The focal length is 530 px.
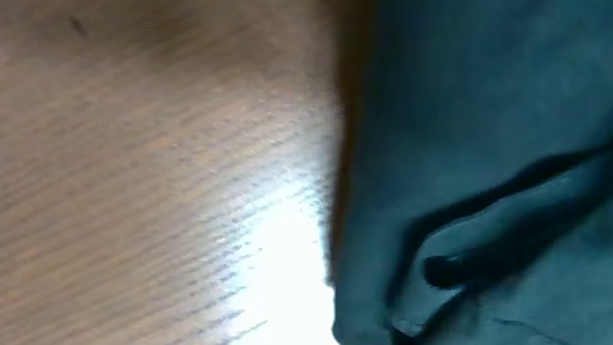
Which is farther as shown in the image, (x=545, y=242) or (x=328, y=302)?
(x=328, y=302)

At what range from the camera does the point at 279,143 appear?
0.598ft

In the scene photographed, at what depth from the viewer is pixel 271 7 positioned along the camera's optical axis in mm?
173

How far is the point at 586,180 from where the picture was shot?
0.555 feet

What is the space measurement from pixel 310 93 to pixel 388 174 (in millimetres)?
38

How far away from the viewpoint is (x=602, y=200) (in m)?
0.167

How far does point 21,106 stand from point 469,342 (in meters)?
0.169

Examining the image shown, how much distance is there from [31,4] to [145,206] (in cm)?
7.1

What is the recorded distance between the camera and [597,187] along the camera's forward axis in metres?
0.168

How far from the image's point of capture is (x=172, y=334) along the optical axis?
0.196 metres

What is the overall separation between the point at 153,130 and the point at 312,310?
85 mm

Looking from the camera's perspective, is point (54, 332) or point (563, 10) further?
point (54, 332)

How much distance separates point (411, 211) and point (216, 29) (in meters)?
0.086

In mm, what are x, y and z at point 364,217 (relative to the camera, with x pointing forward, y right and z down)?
(176, 20, 15)

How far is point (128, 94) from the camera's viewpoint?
17.7cm

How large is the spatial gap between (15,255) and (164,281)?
0.050 m

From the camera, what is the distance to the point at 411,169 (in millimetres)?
170

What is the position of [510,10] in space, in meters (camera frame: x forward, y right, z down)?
(0.164, 0.064, -0.051)

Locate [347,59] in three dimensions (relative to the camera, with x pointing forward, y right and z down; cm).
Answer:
(17.7, 1.4, -3.8)

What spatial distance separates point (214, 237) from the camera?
189 millimetres
